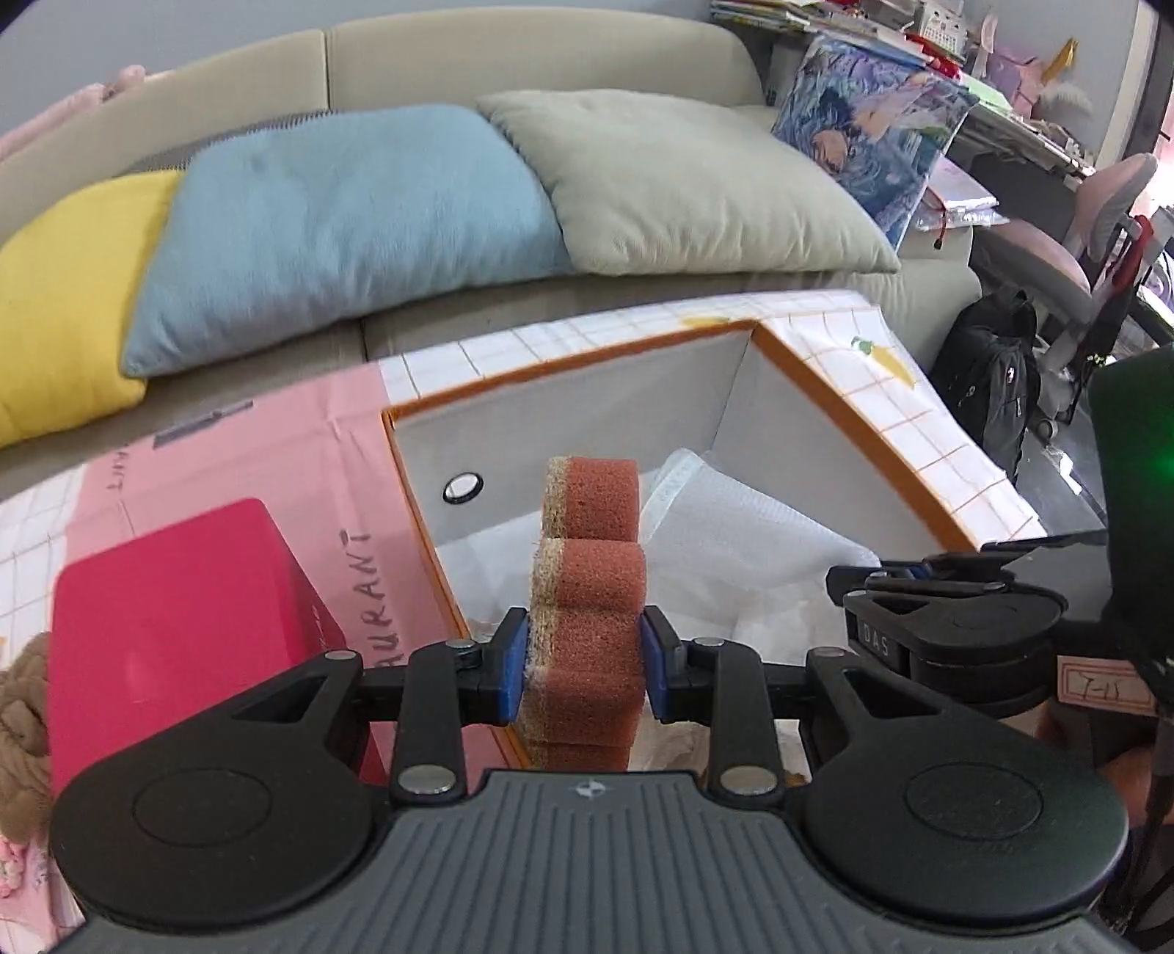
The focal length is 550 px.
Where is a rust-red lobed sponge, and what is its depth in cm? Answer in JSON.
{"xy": [588, 588], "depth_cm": 14.6}
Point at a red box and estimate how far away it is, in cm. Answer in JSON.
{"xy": [184, 617], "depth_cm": 15.5}
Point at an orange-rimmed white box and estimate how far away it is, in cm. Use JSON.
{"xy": [558, 368], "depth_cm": 25.9}
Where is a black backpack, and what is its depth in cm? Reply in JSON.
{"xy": [991, 375], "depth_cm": 68.8}
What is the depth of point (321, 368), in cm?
45.2
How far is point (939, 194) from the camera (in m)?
0.672
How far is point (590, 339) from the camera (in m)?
0.461
